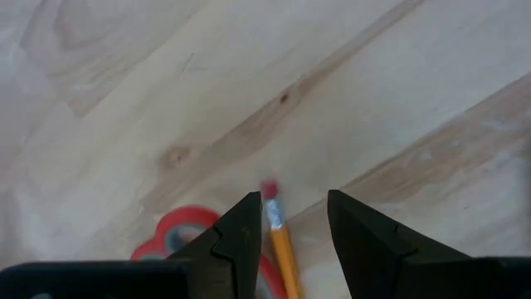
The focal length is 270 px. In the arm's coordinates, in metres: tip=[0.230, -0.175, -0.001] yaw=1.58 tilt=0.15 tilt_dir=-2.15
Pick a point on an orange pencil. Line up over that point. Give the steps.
Orange pencil: at (280, 241)
Going straight down, the gripper lands at: (293, 187)
Gap right in the picture ≈ -0.005 m
Gap up in the picture ≈ -0.025 m
Picture right, in the arm's axes = (cos(yaw), sin(yaw)) = (cos(1.58), sin(1.58)) = (-0.009, 1.000)
Picture up, in the arm's axes = (-sin(yaw), cos(yaw)) = (-1.000, -0.009)
Move = gap right × picture right + gap up × picture up = -0.005 × (-0.009, 1.000) + (-0.025) × (-1.000, -0.009) = (0.025, -0.005) m
Goal = tip + move = (0.230, -0.175) + (0.025, -0.005) = (0.255, -0.180) m
Distance to move = √(0.025² + (-0.005)²) = 0.025 m
Lined up before the move (within 0.02 m)? 0.025 ≥ 0.02, so no
